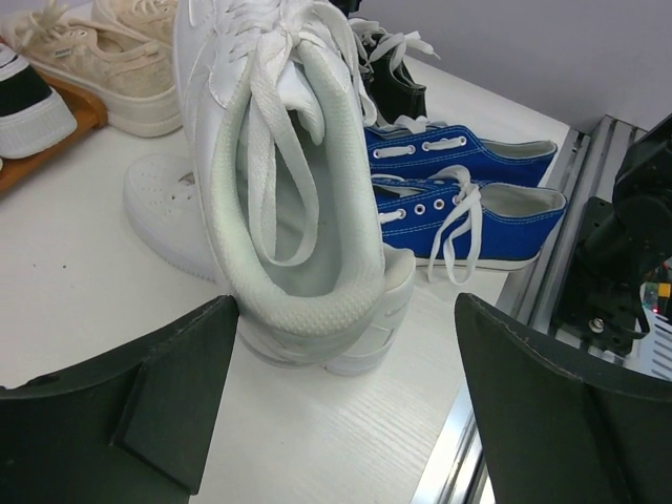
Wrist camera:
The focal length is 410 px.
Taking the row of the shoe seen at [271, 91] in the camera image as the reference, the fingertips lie below it.
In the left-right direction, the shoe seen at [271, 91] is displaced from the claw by 2.7 centimeters to the left.
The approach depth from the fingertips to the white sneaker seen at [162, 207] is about 15.6 centimeters.
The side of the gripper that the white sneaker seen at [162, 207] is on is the left.
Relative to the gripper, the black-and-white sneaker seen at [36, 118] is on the left.
